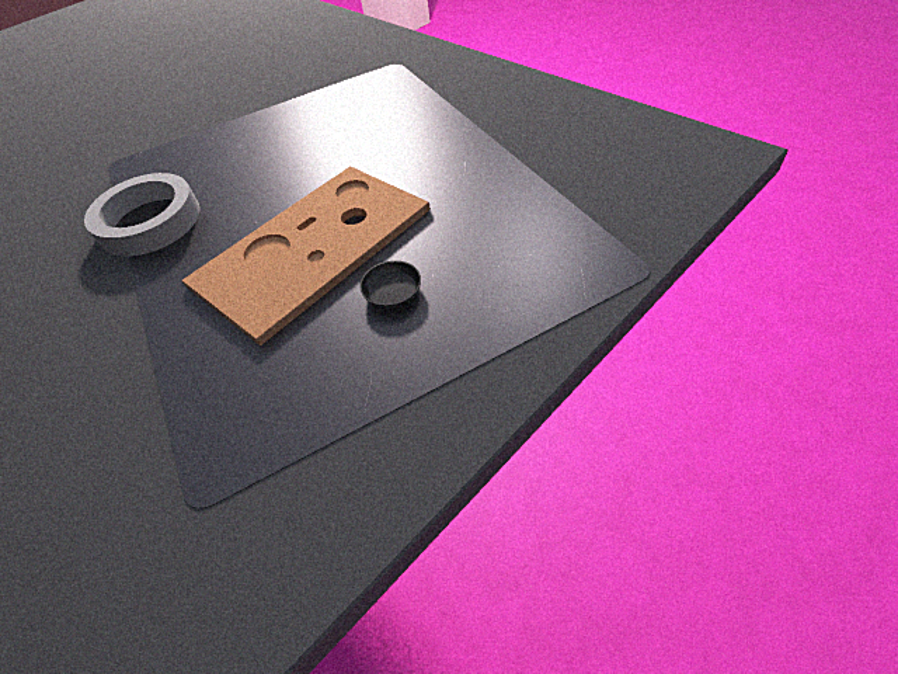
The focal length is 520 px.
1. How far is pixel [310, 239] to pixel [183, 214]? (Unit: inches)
5.6 in
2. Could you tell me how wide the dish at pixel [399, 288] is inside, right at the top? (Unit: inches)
2.0 in
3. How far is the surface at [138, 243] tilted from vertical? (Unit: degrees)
0 deg
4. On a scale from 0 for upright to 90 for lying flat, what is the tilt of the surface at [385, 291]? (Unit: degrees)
90 deg
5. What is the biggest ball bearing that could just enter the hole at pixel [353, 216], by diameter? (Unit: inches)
1.0 in
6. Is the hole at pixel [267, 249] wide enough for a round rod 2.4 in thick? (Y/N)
N
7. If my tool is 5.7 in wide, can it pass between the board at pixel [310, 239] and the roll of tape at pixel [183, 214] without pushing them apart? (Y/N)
N
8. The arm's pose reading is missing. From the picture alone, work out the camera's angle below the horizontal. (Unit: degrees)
51 deg
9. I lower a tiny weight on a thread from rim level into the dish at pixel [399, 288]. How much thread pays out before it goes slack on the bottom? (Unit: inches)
0.3 in
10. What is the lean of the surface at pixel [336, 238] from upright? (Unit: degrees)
90 deg
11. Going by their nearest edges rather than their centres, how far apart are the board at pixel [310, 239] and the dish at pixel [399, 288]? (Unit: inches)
0.8 in
